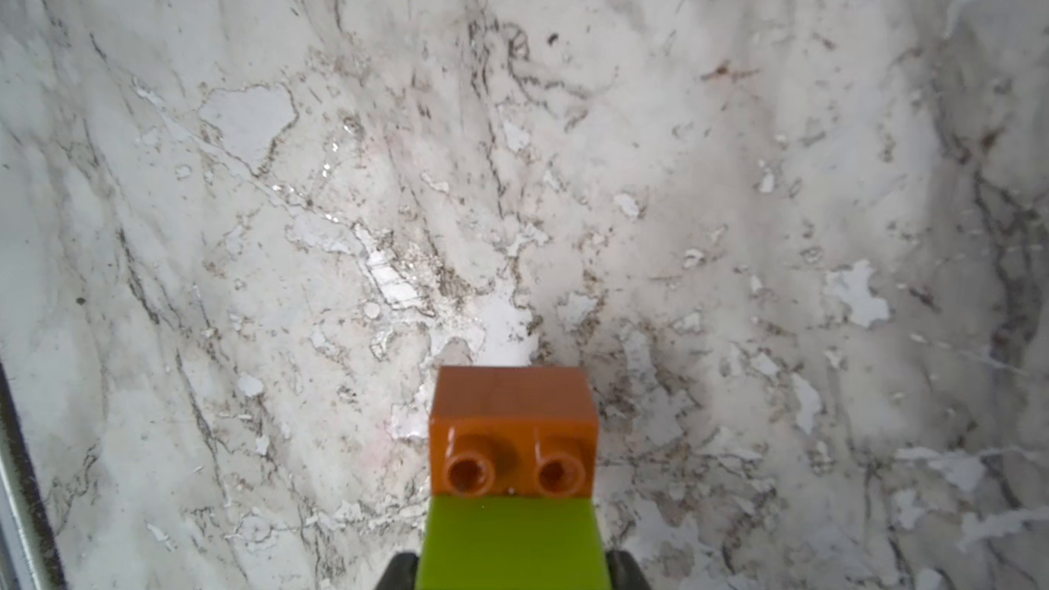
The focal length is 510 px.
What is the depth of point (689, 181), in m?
0.13
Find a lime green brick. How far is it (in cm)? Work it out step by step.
Position in the image: (512, 585)
Opposite edges: (415, 587), (610, 588)
Size in the image = √((610 − 415)² + (588 − 587)²) = 195 px
True size ≈ 3.0 cm
Distance from the camera = focal length × true size ÷ size in the image = 510 × 3.0 ÷ 195 = 7.8 cm
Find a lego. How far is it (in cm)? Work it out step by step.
Position in the image: (512, 421)
Opposite edges: (429, 432), (597, 432)
Size in the image = 597 − 429 = 168 px
True size ≈ 3.0 cm
Distance from the camera = focal length × true size ÷ size in the image = 510 × 3.0 ÷ 168 = 9.1 cm
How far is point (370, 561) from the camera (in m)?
0.16
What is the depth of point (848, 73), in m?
0.12
